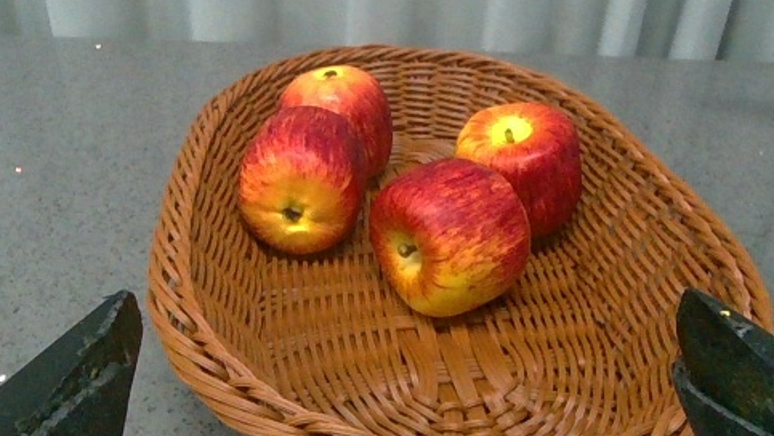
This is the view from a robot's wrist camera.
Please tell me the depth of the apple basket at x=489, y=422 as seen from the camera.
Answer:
24.4 centimetres
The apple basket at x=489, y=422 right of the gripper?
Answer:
Yes
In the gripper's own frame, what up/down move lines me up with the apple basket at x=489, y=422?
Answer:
Down 13.7 centimetres
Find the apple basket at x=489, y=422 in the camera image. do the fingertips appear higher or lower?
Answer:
Higher
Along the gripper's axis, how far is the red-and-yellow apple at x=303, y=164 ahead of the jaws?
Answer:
18.4 centimetres
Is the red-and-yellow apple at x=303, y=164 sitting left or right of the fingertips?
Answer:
Left
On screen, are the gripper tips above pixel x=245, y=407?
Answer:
Yes
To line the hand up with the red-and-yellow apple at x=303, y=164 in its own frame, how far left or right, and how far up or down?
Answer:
Left 2.6 centimetres, down 8.0 centimetres
